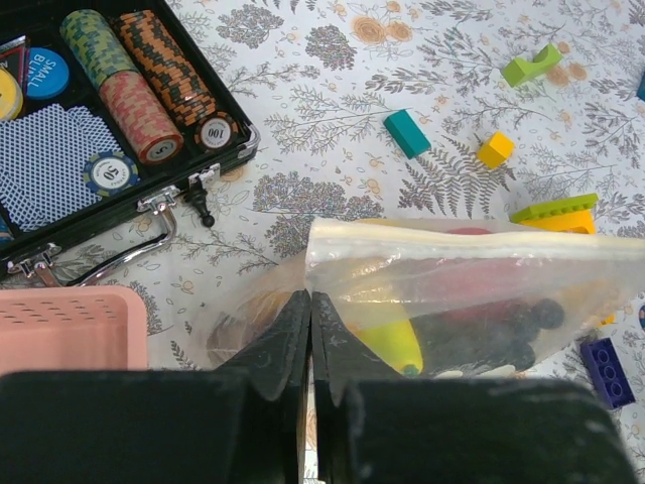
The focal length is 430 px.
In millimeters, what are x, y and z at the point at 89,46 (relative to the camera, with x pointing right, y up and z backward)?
(-192, 160, -352)

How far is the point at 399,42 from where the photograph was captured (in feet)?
1.685

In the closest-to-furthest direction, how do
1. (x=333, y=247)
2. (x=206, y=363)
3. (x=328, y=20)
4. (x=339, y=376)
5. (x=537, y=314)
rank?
(x=339, y=376)
(x=333, y=247)
(x=537, y=314)
(x=206, y=363)
(x=328, y=20)

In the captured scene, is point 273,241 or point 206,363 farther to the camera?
point 273,241

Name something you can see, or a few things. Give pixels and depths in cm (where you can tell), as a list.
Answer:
- yellow banana [390,342]
- whitish zipper [492,240]: 19.3 cm

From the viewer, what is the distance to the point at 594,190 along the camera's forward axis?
1.706 feet

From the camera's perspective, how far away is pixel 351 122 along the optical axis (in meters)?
0.455

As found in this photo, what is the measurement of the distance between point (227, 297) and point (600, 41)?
25.19 inches

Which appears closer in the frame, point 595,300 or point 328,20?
point 595,300

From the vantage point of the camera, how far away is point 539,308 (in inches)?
9.18

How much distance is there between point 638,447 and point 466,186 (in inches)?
12.03

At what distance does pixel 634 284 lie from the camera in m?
0.249

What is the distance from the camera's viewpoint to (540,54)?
0.552 metres

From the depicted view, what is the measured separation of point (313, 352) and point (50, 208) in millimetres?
306

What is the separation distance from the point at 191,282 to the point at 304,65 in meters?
0.263

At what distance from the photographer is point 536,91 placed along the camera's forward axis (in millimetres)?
552

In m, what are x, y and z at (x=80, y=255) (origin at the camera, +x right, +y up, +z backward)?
(-0.192, -0.011, -0.339)

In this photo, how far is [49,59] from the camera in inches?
14.67
